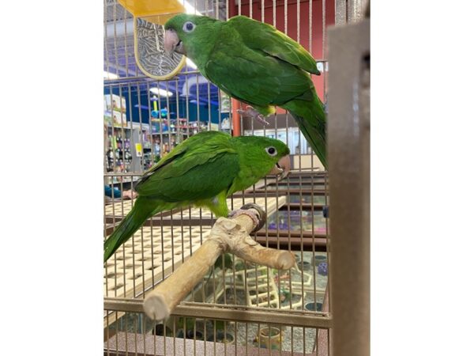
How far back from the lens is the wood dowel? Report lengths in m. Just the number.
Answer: 0.552
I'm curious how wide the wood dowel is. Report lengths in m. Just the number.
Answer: 0.024
